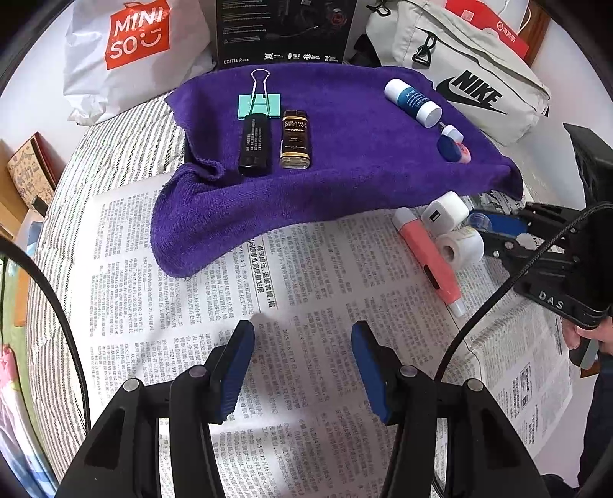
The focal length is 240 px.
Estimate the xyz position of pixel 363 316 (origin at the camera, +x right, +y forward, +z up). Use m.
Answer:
(0.036, 0.134, -0.030)

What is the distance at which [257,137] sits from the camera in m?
0.17

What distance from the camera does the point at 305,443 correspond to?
98 millimetres

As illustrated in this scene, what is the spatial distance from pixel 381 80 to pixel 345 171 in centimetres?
24.6

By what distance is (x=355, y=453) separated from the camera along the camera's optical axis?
0.10 metres

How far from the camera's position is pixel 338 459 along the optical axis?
3.68 inches

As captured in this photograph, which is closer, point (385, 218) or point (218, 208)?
point (218, 208)

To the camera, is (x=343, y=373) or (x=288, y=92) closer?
(x=343, y=373)

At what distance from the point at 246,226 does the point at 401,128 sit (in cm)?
21.3

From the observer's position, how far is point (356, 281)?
14.3cm

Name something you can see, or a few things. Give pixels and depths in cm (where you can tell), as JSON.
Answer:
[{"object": "binder clip", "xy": [259, 107], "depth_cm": 19.0}, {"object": "white charger", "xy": [444, 213], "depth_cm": 14.6}, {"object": "newspaper", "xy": [192, 299], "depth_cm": 12.8}, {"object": "purple towel", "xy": [326, 172], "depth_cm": 12.9}, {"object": "Nike bag", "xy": [479, 77]}]

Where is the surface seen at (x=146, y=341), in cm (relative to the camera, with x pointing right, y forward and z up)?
(-9.3, 11.3, -4.5)

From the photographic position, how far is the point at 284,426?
10.2 centimetres

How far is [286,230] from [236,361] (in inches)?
3.62

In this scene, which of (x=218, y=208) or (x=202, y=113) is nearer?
(x=218, y=208)

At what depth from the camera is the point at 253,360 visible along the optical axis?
118mm

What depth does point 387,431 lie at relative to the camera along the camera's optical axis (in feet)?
0.33

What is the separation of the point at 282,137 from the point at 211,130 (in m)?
0.07
